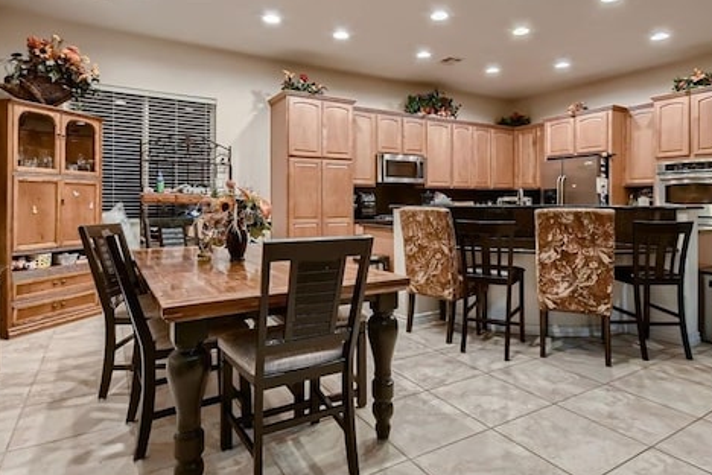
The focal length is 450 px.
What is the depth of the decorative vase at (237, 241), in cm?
264.5
